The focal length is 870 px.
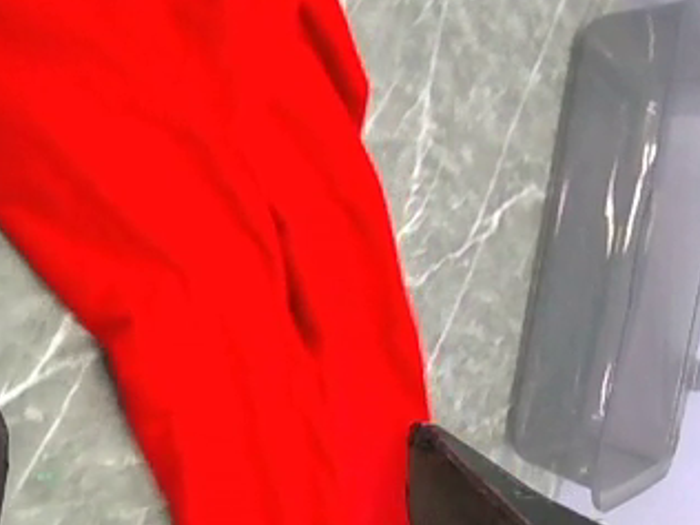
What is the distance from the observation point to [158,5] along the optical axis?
0.32 m

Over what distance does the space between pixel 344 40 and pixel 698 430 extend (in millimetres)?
695

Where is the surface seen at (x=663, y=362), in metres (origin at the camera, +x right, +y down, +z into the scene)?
(0.295, 0.097, 0.860)

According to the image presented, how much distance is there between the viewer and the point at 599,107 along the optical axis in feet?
2.45

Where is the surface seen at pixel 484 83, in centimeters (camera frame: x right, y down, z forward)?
(8.8, -11.9, 60.9)

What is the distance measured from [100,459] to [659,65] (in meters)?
0.56

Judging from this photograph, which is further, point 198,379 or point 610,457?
point 610,457

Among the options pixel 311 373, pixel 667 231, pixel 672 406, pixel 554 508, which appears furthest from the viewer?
pixel 672 406

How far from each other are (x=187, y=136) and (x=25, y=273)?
3.36 inches

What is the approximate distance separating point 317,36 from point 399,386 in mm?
211

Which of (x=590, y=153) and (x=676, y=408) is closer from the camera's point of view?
(x=590, y=153)

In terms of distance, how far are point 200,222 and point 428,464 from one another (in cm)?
23.2

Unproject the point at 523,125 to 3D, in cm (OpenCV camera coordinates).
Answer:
(12.8, -10.2, 68.5)

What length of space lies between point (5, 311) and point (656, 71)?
580mm

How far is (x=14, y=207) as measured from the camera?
0.907ft

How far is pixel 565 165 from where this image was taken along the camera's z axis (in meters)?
0.76

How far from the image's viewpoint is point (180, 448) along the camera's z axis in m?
0.35

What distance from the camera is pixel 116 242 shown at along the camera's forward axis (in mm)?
311

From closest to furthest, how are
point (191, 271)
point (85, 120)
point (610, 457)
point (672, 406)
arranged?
point (85, 120) → point (191, 271) → point (610, 457) → point (672, 406)

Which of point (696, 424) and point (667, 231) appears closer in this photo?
point (667, 231)

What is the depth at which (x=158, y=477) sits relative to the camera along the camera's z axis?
36.2 cm

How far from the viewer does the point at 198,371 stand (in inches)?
14.04

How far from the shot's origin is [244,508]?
399 mm
